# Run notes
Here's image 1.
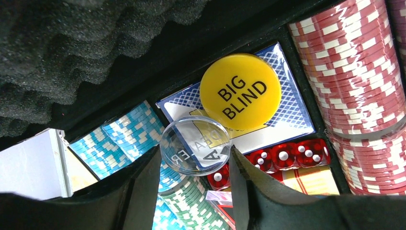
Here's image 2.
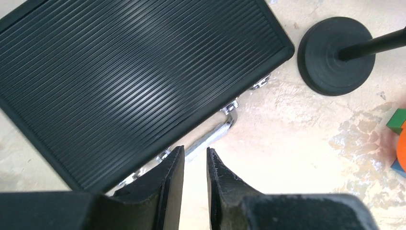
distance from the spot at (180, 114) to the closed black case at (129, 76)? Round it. about 7 centimeters
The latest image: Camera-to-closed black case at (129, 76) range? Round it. about 22 centimeters
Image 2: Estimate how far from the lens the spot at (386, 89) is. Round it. about 31 centimeters
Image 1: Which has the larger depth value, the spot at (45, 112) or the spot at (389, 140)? the spot at (45, 112)
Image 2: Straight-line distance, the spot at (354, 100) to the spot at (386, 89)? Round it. about 5 centimeters
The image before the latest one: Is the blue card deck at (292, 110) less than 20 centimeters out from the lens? yes
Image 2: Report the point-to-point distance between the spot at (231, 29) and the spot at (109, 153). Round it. about 19 centimeters
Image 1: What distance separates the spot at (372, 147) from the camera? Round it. about 11 centimeters
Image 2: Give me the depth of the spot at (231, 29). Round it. about 22 centimeters
